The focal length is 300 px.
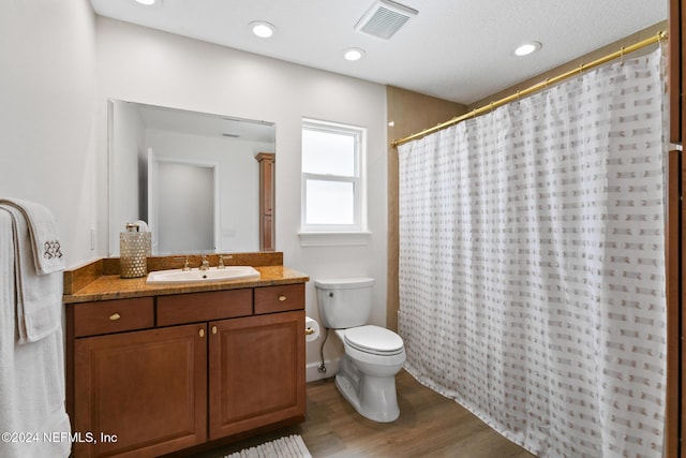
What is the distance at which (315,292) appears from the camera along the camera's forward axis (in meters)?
2.37

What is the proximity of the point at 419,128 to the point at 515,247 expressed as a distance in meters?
1.52

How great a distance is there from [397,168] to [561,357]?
70.7 inches

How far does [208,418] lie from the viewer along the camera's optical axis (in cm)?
151

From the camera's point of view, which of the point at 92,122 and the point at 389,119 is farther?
the point at 389,119

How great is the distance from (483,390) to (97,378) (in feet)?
6.90

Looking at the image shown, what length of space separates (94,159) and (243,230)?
929 millimetres

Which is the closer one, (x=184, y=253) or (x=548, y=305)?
(x=548, y=305)

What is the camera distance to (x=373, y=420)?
1.87 metres

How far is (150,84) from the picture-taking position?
6.23 ft

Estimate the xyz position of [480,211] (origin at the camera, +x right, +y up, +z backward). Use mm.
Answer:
(894, 111, -1938)

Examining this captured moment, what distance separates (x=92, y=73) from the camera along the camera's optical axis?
1693mm

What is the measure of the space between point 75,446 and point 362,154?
245 cm

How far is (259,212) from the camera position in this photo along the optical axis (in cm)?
219

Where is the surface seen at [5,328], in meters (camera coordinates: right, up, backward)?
(-0.77, -0.23, -0.68)

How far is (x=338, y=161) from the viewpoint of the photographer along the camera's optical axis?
8.54 ft

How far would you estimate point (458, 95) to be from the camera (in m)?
2.86

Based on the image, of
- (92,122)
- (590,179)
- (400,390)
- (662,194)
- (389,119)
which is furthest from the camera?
(389,119)

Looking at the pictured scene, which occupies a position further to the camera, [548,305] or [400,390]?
[400,390]

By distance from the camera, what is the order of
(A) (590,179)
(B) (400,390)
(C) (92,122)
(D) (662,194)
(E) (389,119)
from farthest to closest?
(E) (389,119) → (B) (400,390) → (C) (92,122) → (A) (590,179) → (D) (662,194)

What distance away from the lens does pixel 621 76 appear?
50.2 inches

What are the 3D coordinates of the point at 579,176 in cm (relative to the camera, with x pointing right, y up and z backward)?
(115, 25, -145)

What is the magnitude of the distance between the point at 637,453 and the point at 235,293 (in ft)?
6.20
